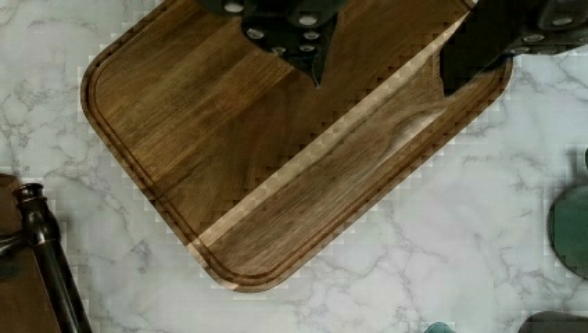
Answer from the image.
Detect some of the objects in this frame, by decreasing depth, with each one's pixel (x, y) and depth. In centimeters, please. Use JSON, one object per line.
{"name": "wooden cutting board", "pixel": [255, 168], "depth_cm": 43.2}
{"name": "brown wooden board", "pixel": [25, 307], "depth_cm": 38.5}
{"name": "dark metal faucet", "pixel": [40, 232], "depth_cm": 36.5}

